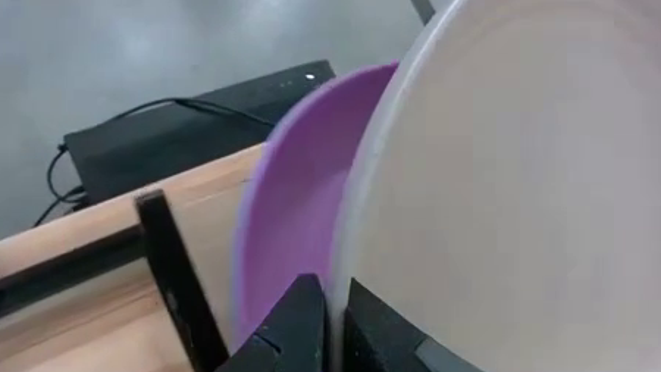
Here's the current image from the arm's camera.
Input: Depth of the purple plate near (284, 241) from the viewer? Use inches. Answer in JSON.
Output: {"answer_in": 7.4}
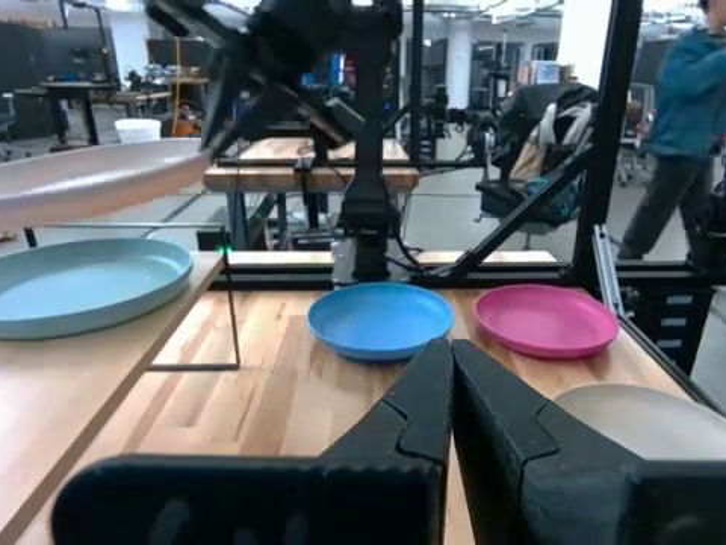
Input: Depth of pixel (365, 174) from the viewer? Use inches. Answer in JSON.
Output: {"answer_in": 29.3}
